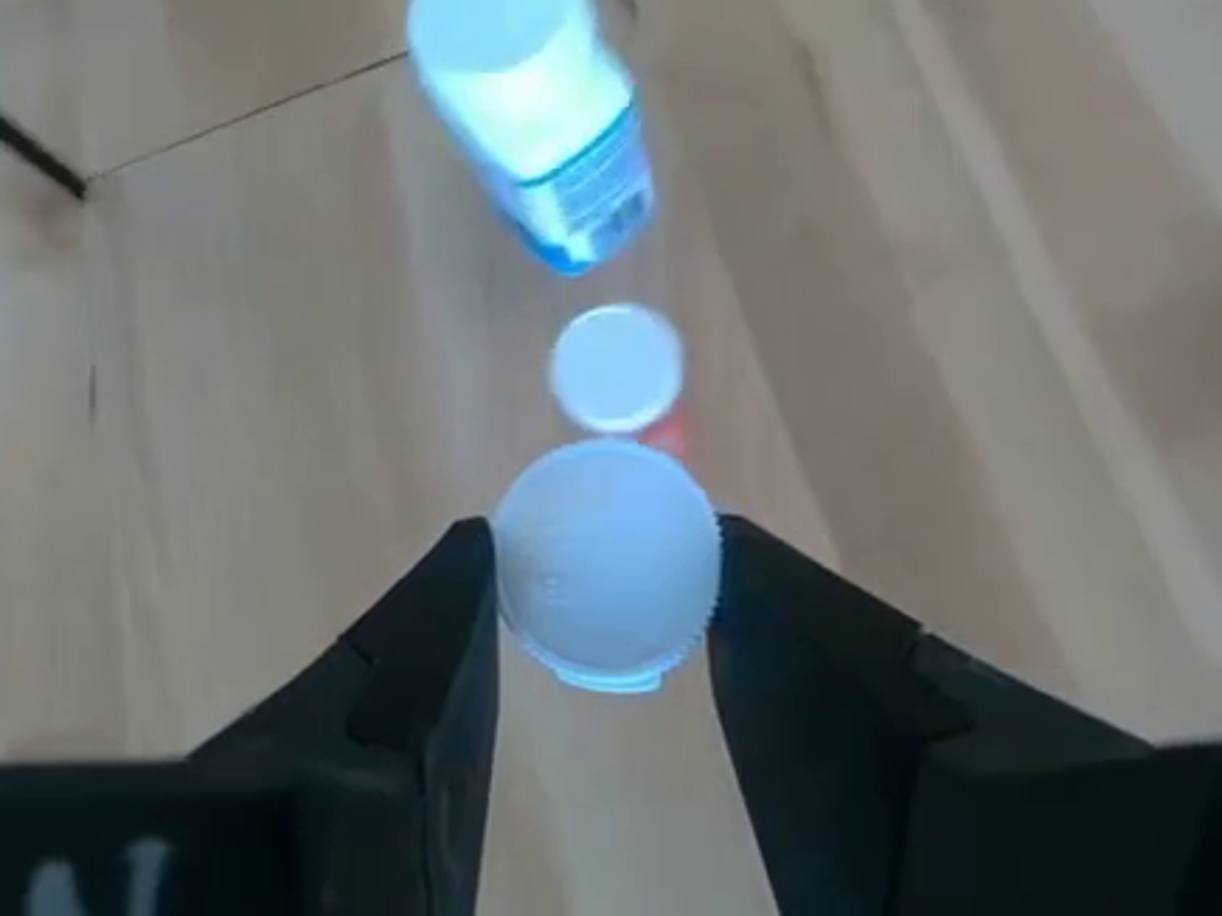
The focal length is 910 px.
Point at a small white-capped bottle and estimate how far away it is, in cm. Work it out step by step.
Pixel: (521, 74)
Edge pixels: (459, 140), (620, 59)
Apparent size = sqrt((620 - 459)**2 + (140 - 59)**2) = 180 px
Actual size ~ 4.1 cm
Depth = focal length * actual size / apparent size = 910 * 4.1 / 180 = 20.7 cm
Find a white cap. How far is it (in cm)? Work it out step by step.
Pixel: (602, 518)
Edge pixels: (606, 439), (606, 689)
Apparent size = 689 - 439 = 250 px
Actual size ~ 2.7 cm
Depth = focal length * actual size / apparent size = 910 * 2.7 / 250 = 9.8 cm
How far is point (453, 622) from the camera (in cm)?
7.6
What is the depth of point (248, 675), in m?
0.26
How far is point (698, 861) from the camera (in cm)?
21.3
